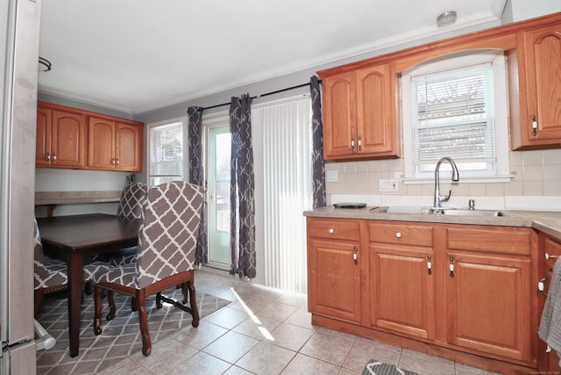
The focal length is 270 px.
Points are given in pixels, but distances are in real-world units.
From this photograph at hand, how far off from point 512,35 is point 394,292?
1.91 meters

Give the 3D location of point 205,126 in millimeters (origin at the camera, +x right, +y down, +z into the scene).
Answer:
(-1053, -862, 3781)

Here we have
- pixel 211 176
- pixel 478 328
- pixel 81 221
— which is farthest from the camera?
pixel 211 176

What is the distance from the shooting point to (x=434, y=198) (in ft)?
7.22

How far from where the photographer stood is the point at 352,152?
2328 mm

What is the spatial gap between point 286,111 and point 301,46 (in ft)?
2.18

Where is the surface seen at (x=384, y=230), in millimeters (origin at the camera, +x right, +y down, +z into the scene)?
(729, 302, 1890)

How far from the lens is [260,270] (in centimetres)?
317

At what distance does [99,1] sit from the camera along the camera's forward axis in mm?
1955

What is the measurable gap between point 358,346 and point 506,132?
1.95m

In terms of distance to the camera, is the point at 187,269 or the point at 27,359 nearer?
the point at 27,359

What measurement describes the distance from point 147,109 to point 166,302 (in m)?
3.24

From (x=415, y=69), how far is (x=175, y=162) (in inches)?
133

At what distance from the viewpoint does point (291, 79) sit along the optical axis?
3006mm

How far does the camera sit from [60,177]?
383cm

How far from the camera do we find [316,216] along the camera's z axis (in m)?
2.14

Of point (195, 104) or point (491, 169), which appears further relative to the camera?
point (195, 104)

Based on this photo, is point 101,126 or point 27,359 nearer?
point 27,359

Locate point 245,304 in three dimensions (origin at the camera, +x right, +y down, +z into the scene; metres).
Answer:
(-0.34, 1.15, 2.65)

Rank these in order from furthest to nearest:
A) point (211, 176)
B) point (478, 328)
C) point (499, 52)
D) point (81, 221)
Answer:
point (211, 176) > point (81, 221) > point (499, 52) > point (478, 328)

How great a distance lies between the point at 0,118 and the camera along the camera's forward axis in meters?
0.54

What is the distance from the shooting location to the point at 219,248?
12.3 ft

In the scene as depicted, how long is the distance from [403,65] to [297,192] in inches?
60.1
